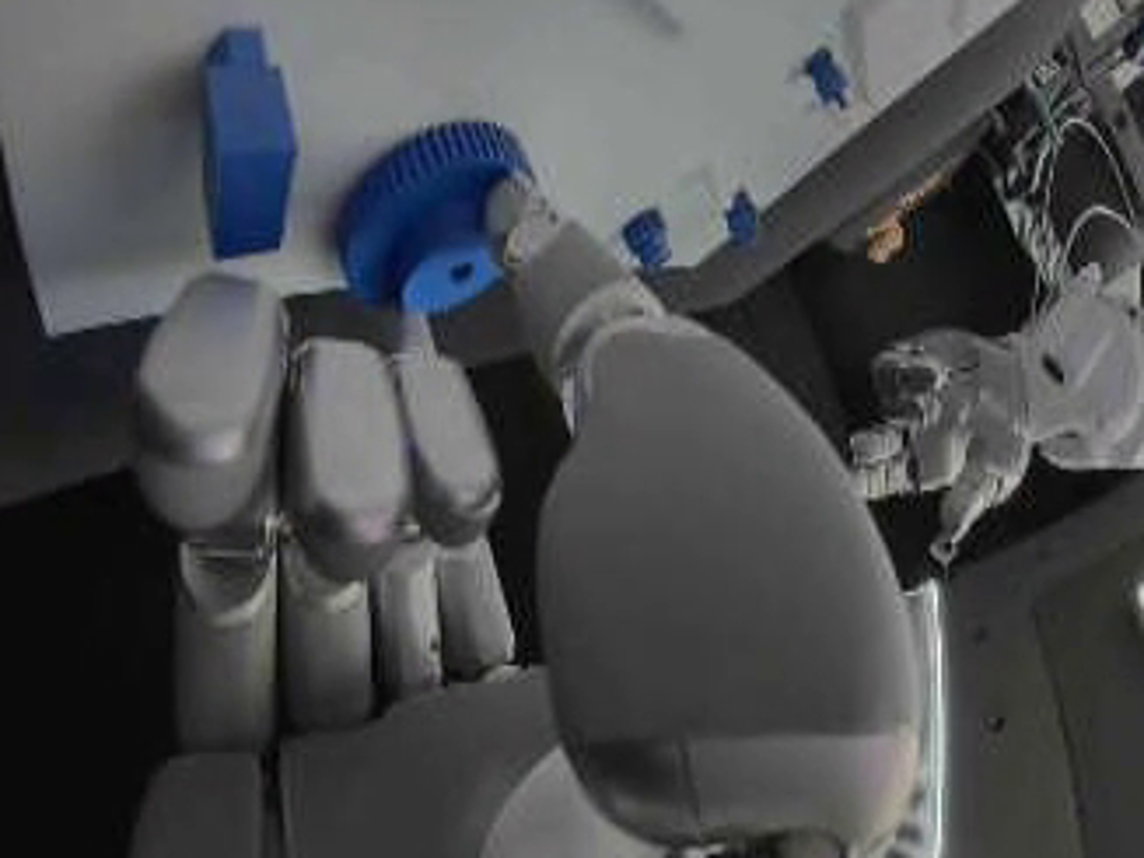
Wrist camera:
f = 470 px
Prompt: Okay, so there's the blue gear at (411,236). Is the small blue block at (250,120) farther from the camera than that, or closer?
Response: closer

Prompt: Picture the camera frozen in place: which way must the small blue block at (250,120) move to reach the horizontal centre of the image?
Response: right

